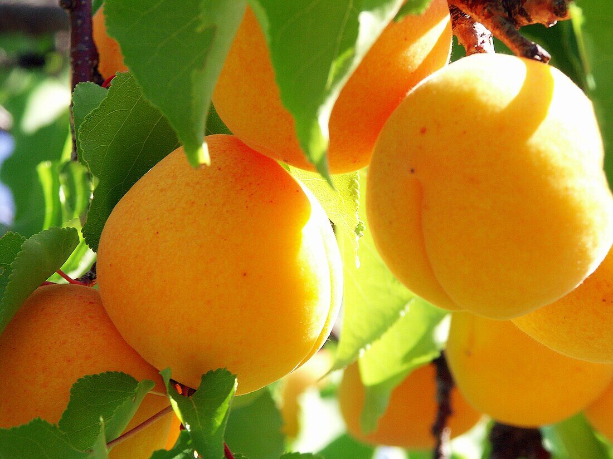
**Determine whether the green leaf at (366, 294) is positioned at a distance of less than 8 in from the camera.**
No

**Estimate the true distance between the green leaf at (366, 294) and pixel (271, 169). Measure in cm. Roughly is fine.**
Approximately 6 cm.

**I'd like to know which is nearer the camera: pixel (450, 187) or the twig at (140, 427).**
The closer one is pixel (450, 187).

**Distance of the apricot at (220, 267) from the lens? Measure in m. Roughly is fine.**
Somewhere near 0.19 m.

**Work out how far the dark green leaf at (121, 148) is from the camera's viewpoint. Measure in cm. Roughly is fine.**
The camera is 21 cm from the dark green leaf at (121, 148).

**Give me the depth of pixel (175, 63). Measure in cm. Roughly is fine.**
I'd estimate 17 cm.

